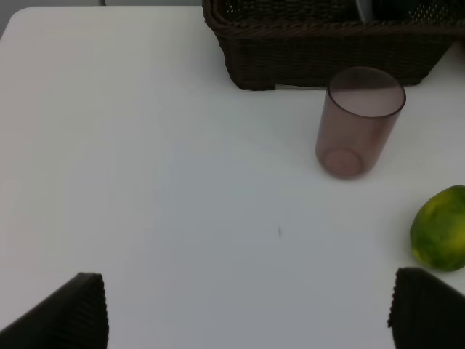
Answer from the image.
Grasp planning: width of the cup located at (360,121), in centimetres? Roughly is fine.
That'd be about 6 cm.
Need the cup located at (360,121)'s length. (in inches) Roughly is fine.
4 in end to end.
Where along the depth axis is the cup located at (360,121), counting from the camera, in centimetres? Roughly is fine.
That's 37 cm.
